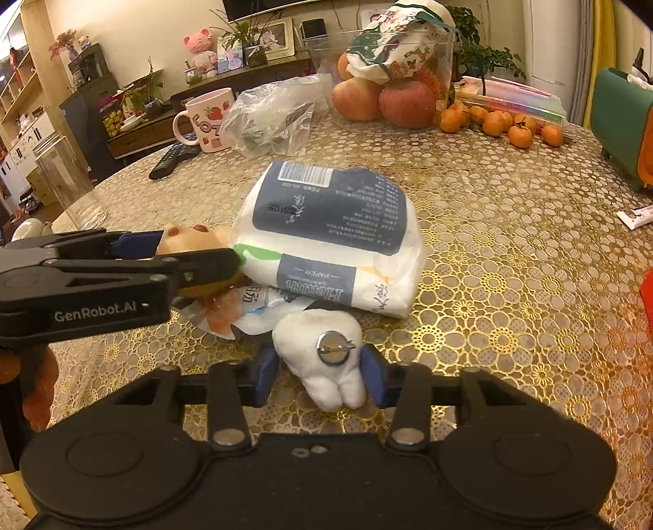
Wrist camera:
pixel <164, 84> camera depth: 175cm
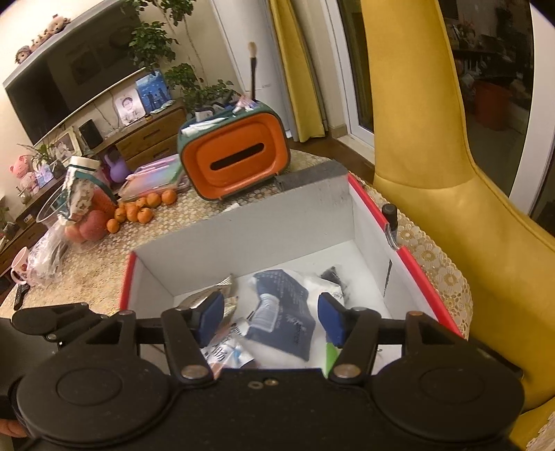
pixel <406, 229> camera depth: 33cm
